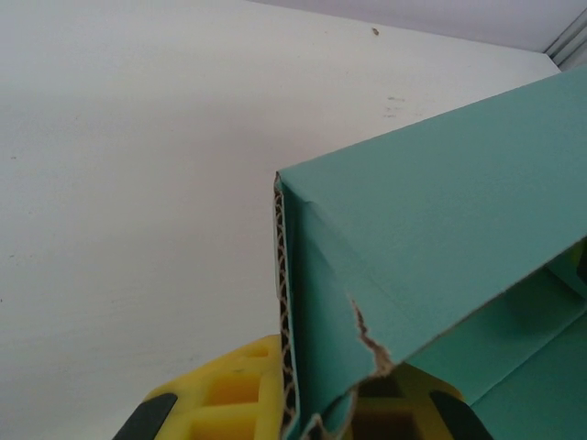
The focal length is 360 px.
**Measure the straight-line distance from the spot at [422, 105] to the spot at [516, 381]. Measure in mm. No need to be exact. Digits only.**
295

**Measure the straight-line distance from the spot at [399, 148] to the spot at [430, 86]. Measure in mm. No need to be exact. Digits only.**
369

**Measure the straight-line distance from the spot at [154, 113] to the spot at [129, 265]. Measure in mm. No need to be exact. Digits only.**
124

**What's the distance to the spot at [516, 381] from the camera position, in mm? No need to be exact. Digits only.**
186

